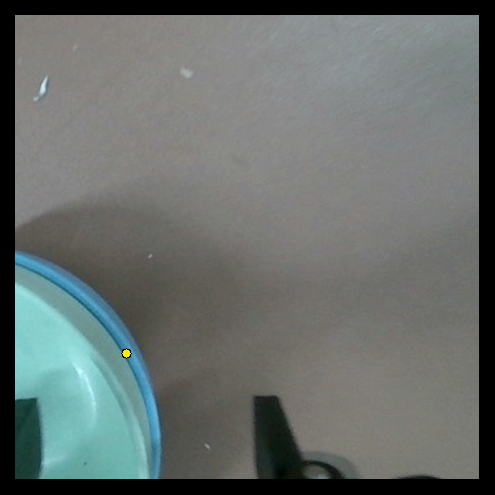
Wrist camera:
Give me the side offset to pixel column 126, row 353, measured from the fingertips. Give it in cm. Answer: 0.6 cm to the left
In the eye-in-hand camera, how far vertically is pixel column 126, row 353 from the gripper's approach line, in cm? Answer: 1.9 cm up
